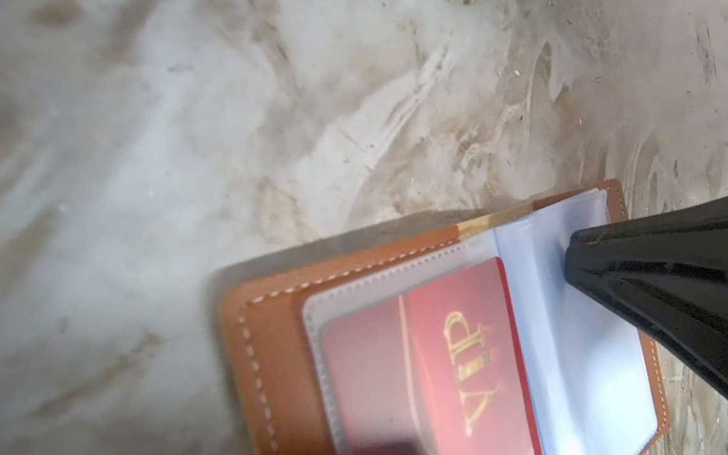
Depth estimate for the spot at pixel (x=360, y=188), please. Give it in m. 0.106 metres
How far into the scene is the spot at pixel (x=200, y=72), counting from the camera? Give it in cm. 9.2 centimetres
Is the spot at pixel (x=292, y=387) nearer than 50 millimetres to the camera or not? no
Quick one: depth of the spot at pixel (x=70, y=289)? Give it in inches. 3.0 inches
